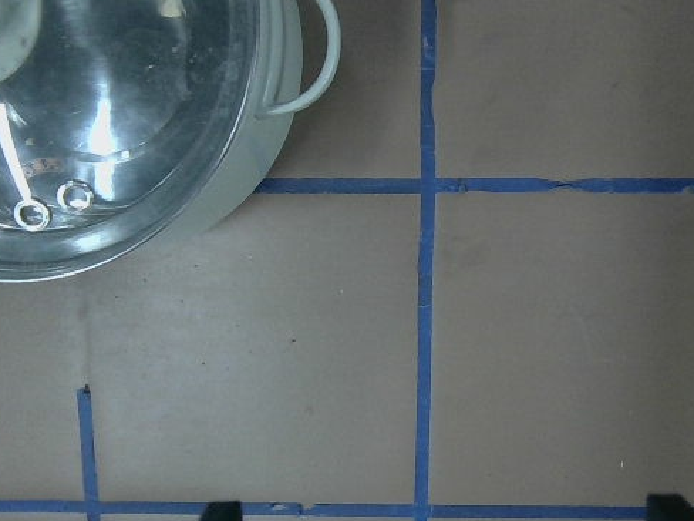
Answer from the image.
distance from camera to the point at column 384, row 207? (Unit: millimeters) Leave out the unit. 452
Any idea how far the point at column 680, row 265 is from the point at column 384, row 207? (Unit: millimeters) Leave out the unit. 208
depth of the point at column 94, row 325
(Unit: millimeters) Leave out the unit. 481
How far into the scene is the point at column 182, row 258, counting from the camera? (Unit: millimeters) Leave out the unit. 468
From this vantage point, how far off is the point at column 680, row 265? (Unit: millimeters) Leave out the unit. 442
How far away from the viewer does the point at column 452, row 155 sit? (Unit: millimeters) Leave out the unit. 443
